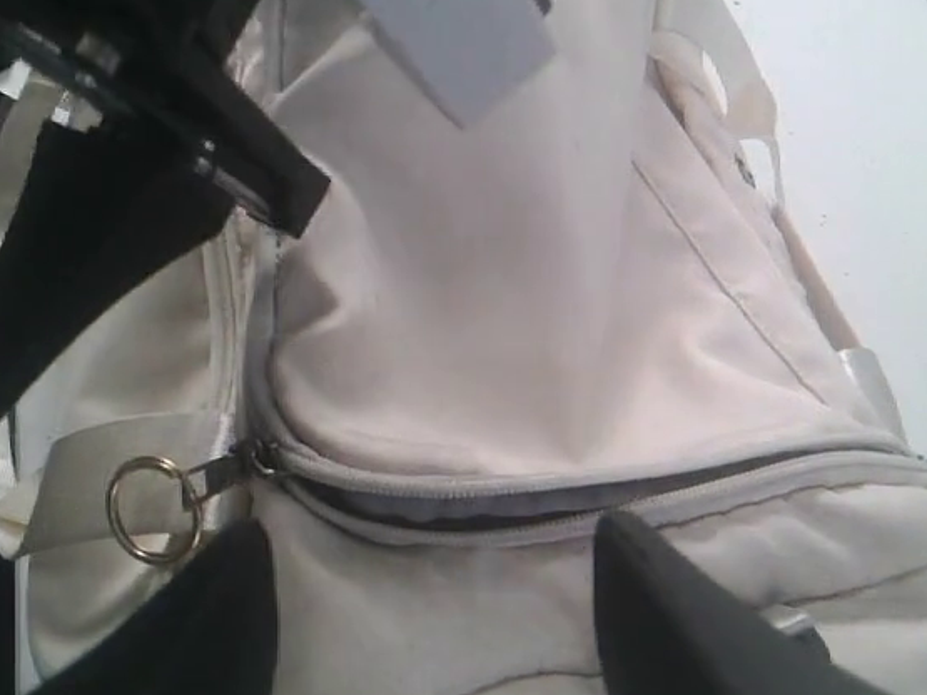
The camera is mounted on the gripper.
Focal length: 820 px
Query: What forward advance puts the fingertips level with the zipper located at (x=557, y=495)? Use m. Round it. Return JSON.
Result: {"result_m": 0.13}
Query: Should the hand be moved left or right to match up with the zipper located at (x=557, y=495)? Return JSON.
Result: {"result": "right"}
